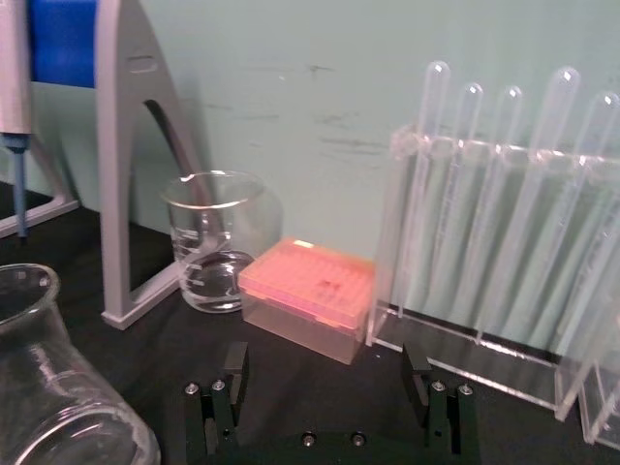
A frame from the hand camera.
Find the distance between the surface at column 254, row 215 and the camera. 13.6 inches
Checking: how far is the surface at column 284, row 367 from the surface at column 163, row 146? 11.7 inches
Distance from camera: which is greater, the surface at column 279, row 327 or the surface at column 163, row 146? the surface at column 163, row 146
depth from camera for the surface at column 385, row 331 13.9 inches
